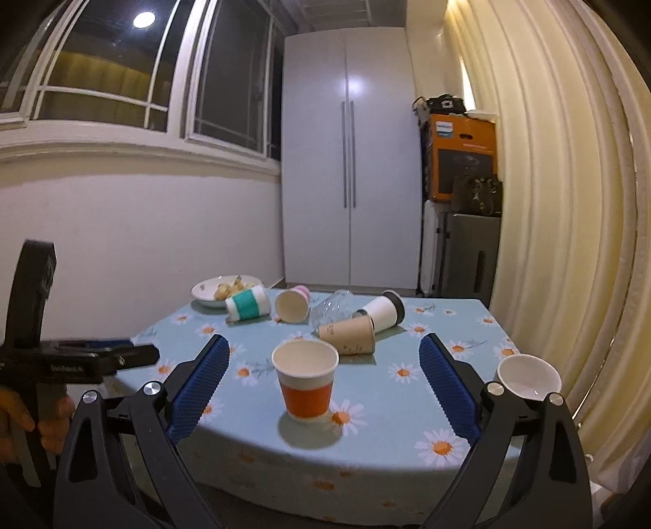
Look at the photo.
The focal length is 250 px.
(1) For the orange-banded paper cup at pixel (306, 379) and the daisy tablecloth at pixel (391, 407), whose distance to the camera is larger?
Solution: the daisy tablecloth
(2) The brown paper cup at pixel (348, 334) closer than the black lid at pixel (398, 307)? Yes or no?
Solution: yes
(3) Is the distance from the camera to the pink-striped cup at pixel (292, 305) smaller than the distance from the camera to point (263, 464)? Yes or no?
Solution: no
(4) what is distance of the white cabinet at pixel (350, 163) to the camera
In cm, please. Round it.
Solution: 163 cm
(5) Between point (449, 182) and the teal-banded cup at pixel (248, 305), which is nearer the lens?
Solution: the teal-banded cup at pixel (248, 305)
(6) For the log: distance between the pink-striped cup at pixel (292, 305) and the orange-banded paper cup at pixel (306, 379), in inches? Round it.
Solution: 12 in
